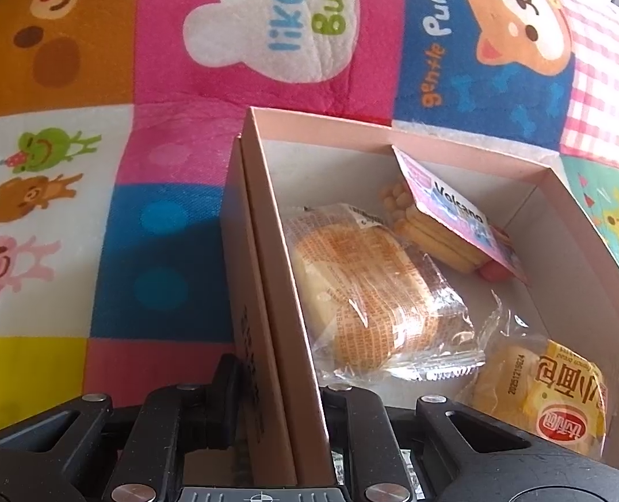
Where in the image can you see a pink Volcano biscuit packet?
(453, 208)

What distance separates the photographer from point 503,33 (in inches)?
12.56

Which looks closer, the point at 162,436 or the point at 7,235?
the point at 162,436

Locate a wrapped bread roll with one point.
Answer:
[365, 289]

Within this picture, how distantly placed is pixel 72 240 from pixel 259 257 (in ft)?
0.367

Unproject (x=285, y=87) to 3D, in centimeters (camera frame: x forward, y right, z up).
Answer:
(29.5, -1.6, 12.0)

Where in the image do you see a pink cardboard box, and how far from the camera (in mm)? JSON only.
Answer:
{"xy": [278, 254], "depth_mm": 128}

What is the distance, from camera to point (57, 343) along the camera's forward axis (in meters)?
0.149

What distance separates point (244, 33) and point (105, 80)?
10.5 centimetres

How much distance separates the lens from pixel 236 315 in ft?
0.514

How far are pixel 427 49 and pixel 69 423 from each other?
0.339 m

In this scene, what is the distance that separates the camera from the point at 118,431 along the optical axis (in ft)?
0.252

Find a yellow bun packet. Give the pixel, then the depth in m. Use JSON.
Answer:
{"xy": [546, 393], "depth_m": 0.149}

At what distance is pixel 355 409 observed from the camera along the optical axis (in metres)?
0.090

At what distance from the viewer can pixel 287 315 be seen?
0.376 feet

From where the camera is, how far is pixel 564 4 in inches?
13.80

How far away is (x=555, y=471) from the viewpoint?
62mm

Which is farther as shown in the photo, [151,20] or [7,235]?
[151,20]

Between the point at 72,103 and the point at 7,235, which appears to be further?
the point at 72,103

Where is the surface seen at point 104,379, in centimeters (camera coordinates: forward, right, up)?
(14.4, -7.7, -4.9)
